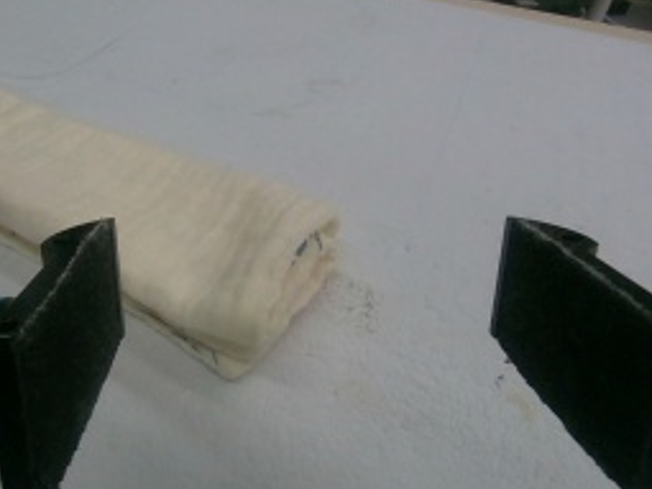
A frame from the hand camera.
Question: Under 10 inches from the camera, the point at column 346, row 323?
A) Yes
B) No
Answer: A

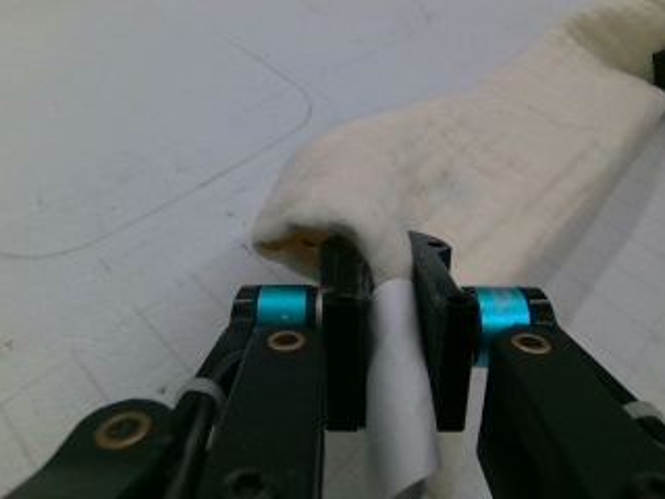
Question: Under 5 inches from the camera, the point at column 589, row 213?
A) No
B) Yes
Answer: A

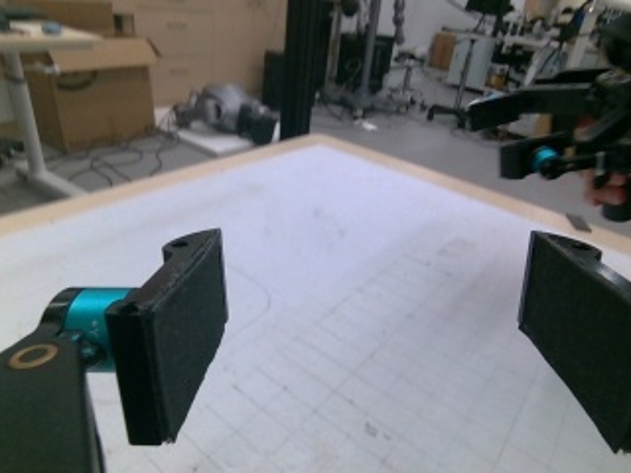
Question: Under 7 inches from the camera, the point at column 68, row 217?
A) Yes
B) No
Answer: B

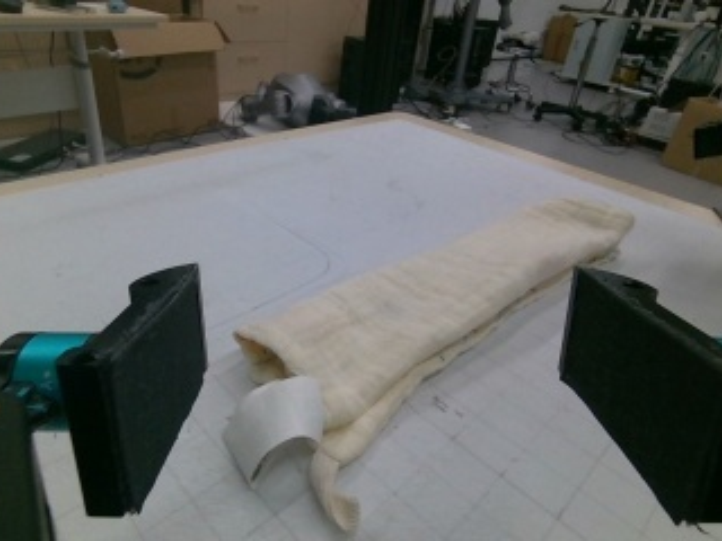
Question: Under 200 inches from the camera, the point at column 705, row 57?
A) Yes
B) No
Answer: A

